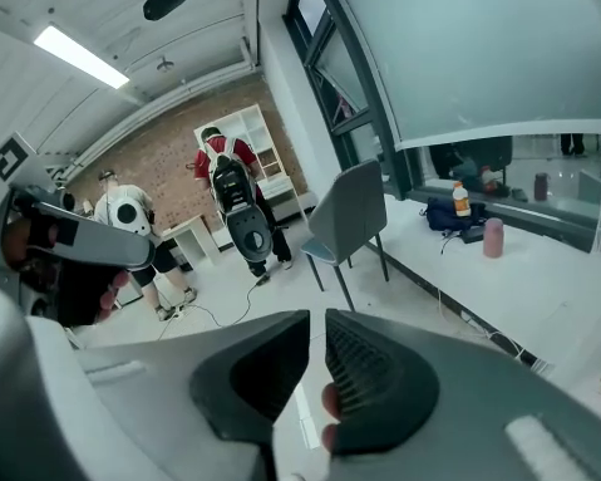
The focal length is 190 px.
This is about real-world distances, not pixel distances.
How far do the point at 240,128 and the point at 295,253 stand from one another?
2.038m

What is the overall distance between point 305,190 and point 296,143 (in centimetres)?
86.4

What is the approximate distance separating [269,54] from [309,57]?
0.718 m

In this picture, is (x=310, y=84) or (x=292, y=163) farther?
(x=292, y=163)

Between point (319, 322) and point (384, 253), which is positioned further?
point (384, 253)

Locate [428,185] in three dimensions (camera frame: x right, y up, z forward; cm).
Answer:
(92.7, 38.3, 115.4)

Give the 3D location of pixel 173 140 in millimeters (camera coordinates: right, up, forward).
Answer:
(-2080, 1545, 2499)

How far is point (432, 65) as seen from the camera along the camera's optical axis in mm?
555

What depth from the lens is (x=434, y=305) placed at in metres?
0.882

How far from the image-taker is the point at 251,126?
8.334ft

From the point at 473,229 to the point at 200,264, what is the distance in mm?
3254

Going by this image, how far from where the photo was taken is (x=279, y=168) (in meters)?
2.913

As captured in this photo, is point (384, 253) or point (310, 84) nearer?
point (384, 253)

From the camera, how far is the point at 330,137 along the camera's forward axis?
1931mm

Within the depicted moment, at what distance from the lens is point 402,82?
785 mm

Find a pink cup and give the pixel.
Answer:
[493,237]

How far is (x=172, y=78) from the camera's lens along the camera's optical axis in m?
1.958

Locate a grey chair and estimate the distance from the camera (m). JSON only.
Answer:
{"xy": [349, 215], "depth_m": 0.767}

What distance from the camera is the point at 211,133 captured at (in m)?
1.415
